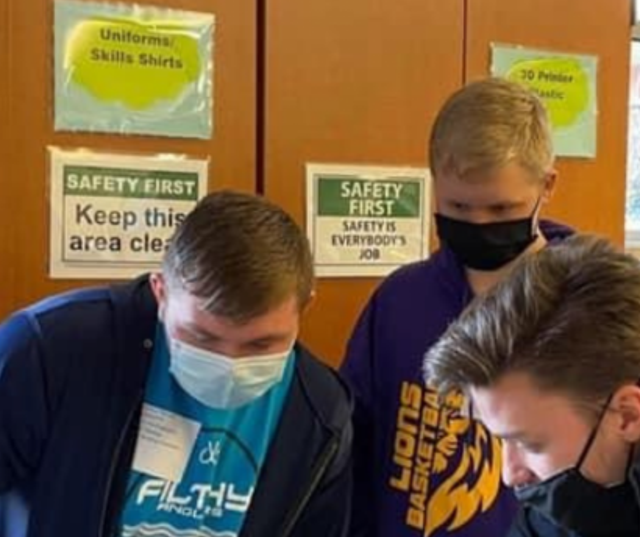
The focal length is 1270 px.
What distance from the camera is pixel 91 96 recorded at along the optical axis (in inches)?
81.2

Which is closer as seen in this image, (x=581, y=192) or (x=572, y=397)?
(x=572, y=397)

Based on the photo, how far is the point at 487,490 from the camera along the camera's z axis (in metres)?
1.75

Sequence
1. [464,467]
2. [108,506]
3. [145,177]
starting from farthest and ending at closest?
[145,177] → [464,467] → [108,506]

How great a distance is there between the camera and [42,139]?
6.66 ft

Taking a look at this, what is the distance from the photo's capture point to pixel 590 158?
8.37 ft

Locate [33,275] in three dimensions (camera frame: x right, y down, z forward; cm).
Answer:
(-44, 1, 202)

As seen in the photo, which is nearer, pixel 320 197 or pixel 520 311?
pixel 520 311

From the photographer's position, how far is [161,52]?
6.94 feet

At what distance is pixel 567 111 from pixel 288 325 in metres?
1.22

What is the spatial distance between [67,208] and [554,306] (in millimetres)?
1110

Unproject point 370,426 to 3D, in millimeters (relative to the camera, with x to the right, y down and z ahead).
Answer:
(72, 224, 1791)

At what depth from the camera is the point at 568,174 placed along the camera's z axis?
2.53 meters

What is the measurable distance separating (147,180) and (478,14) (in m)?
0.74

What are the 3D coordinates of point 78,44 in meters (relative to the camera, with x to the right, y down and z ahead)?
(-0.38, -0.35, 2.06)

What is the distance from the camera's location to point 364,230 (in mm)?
2317

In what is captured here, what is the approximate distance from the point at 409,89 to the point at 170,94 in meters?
0.46

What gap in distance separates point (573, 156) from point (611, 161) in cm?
11

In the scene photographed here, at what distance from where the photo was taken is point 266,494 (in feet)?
5.01

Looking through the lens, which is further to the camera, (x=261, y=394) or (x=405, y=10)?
(x=405, y=10)

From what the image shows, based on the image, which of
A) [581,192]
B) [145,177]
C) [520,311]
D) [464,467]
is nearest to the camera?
[520,311]

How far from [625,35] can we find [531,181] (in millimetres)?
1006

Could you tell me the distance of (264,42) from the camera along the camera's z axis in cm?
221
